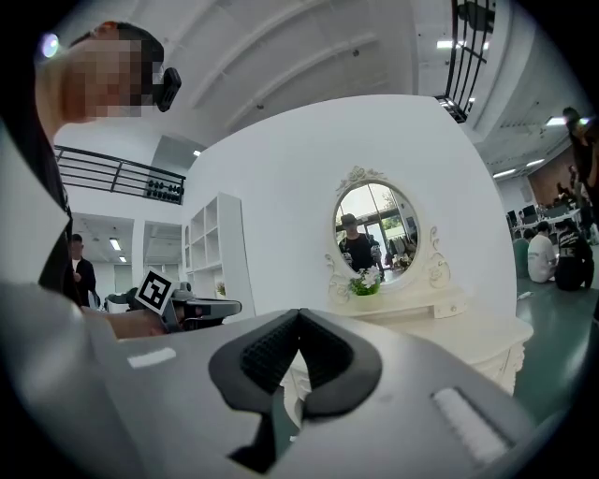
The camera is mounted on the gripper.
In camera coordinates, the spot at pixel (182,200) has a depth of one hundred two inches.
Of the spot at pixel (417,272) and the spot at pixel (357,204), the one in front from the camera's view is the spot at pixel (417,272).
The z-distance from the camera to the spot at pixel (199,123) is one hundred twenty-seven inches.
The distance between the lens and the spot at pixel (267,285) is forty-three inches.
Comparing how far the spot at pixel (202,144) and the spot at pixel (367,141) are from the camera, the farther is the spot at pixel (202,144).
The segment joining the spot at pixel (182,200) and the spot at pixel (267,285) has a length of one hundred nineteen inches.
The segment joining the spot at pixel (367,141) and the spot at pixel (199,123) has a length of two hundred eleven inches.
